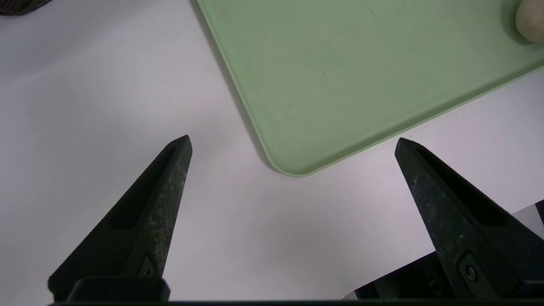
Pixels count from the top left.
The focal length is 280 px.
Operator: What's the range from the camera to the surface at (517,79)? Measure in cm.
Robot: Its depth is about 28.9 centimetres.
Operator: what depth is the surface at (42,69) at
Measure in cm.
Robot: Somewhere near 26.4 centimetres.
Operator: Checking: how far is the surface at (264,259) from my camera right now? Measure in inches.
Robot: Its depth is about 11.4 inches.
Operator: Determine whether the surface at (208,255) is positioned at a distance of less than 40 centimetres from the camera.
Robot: Yes
